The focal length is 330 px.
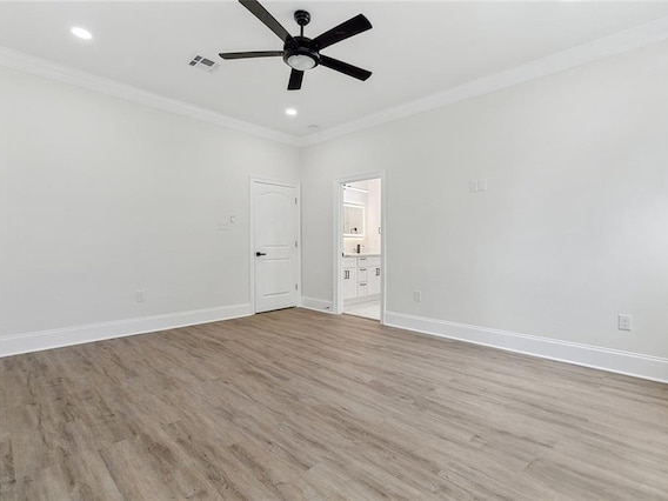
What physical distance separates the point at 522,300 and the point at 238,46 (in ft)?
12.2

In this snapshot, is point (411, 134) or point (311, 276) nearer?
point (411, 134)

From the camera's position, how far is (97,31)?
9.57ft

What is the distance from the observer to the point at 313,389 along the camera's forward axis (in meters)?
2.59

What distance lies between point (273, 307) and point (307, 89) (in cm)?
334

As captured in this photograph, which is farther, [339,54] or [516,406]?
[339,54]

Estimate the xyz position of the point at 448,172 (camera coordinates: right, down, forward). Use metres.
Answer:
(1.39, -0.94, 3.94)

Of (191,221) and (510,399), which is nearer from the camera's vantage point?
(510,399)

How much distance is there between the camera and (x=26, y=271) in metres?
3.46

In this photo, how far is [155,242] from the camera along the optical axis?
14.0ft

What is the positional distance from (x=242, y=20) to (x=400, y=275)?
3.24 metres

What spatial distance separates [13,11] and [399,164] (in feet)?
12.8

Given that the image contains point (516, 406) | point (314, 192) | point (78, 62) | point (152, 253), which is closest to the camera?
point (516, 406)

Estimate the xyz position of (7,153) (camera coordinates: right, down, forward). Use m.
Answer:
(-3.20, -0.95, 3.37)

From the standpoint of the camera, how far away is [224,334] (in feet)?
13.6

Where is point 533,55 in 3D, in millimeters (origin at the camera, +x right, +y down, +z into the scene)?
(1920, -1870, 3109)

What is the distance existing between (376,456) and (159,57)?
3.88 m

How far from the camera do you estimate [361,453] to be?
180cm

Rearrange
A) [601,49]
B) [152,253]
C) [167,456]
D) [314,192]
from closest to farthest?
[167,456]
[601,49]
[152,253]
[314,192]

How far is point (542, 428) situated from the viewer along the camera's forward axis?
200 centimetres

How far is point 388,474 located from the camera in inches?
64.2

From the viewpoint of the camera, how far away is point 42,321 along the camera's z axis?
11.7ft

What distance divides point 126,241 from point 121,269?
340 mm
